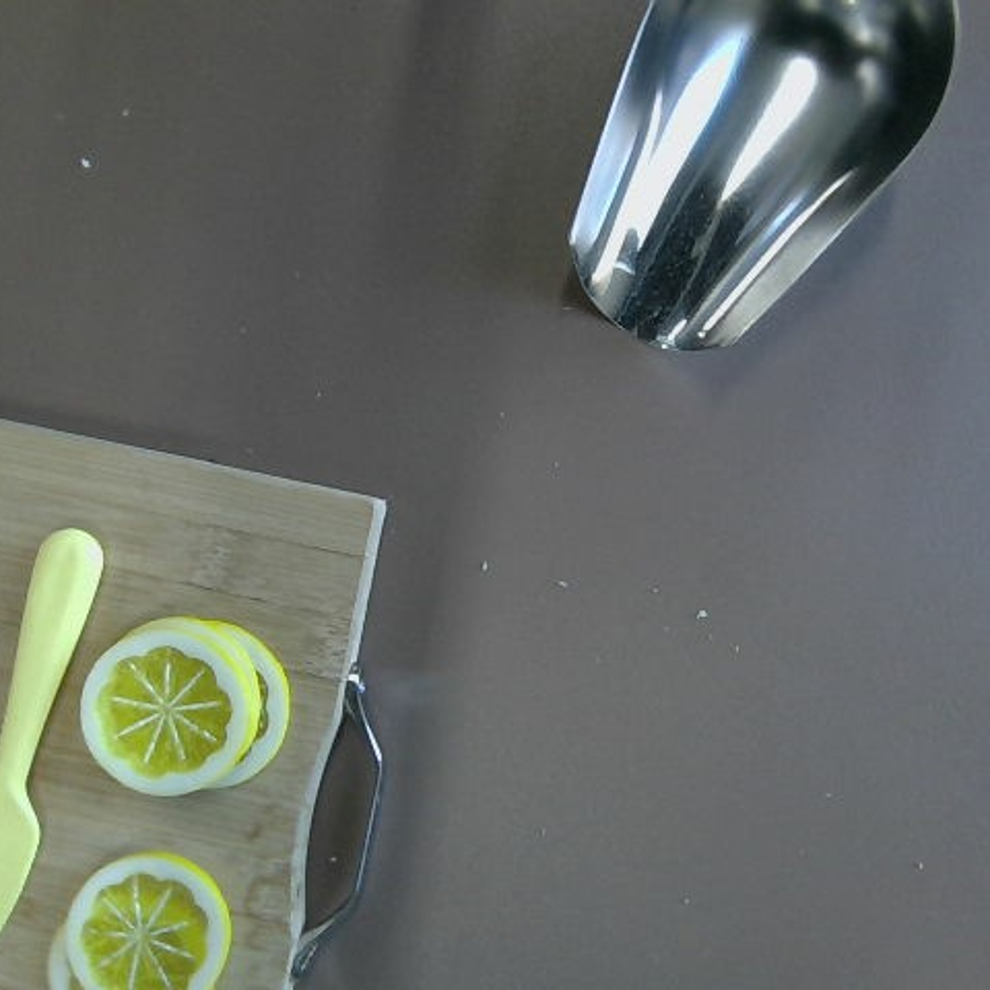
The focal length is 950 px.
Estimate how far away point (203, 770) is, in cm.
32.4
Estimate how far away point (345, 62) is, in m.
0.342
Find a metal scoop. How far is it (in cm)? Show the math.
Pixel: (764, 168)
Opposite edges: (610, 104), (871, 196)
Size in pixels = sqrt((871 - 610)**2 + (196 - 104)**2) = 277 px
Actual size ~ 9.0 cm
Distance from the camera = focal length * actual size / size in pixels = 950 * 9.0 / 277 = 30.9 cm
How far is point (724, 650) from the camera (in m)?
0.346
